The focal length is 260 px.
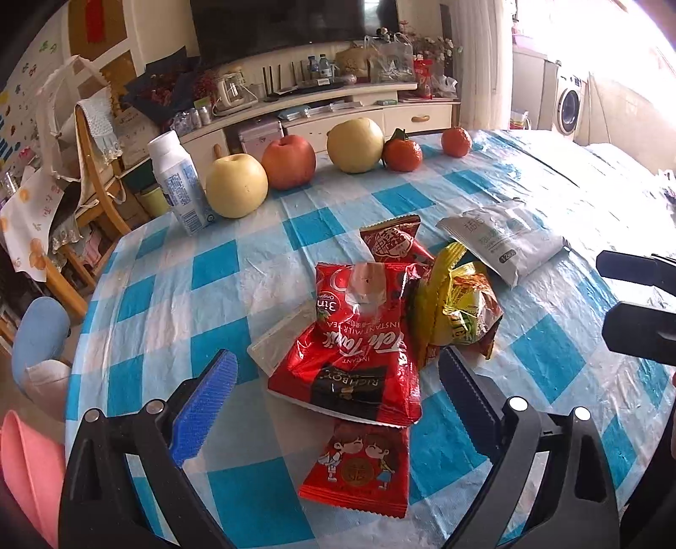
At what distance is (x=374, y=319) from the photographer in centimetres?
15.2

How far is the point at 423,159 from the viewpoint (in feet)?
1.170

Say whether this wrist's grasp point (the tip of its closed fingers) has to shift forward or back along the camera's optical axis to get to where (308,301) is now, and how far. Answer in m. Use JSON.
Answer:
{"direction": "forward", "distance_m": 0.067}

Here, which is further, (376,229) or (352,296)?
(376,229)

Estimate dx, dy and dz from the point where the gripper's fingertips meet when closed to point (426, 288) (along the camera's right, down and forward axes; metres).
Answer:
(0.050, -0.029, 0.013)

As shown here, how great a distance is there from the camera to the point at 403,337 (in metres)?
0.138

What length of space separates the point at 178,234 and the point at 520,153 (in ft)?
1.993

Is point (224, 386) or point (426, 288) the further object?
point (426, 288)

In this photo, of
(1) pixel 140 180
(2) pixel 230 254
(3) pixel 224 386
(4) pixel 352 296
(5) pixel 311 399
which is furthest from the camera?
(1) pixel 140 180

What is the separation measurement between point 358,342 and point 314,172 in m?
0.270

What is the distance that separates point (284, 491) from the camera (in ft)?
0.362

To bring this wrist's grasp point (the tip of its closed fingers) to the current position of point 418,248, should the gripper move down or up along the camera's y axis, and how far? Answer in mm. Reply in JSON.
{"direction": "up", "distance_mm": 58}

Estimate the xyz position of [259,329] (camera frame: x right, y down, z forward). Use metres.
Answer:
(-0.062, 0.038, 0.190)

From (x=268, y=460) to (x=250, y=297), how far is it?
134 millimetres

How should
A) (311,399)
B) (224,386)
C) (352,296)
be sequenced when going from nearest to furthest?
(224,386)
(311,399)
(352,296)

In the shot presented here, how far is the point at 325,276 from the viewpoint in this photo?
0.580 ft

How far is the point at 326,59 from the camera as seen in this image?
3.589 ft

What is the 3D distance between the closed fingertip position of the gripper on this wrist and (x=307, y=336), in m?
0.026

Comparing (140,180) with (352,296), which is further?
(140,180)

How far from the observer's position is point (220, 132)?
1.025 m

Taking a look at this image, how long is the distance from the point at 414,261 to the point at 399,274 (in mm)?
29

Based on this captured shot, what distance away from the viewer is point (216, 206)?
0.908 feet

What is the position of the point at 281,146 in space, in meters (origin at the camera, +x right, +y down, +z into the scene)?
(-0.074, -0.169, 0.295)

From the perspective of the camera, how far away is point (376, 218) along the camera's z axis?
26.6cm

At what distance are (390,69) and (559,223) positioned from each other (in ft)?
4.664

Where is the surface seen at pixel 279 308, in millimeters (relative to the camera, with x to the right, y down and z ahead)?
(-48, 23, 202)

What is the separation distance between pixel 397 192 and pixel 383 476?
288mm
